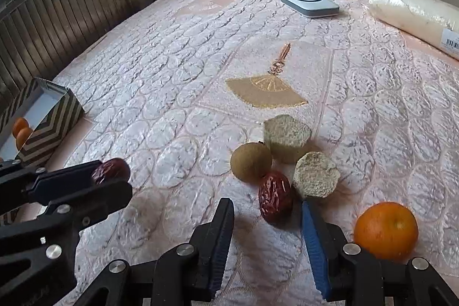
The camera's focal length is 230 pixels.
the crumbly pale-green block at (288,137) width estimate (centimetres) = 3
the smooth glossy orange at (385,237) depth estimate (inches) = 4
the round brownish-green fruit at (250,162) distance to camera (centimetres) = 13
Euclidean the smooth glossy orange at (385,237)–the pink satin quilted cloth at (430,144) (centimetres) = 10
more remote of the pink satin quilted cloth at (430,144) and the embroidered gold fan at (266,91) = embroidered gold fan
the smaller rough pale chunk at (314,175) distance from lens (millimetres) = 122
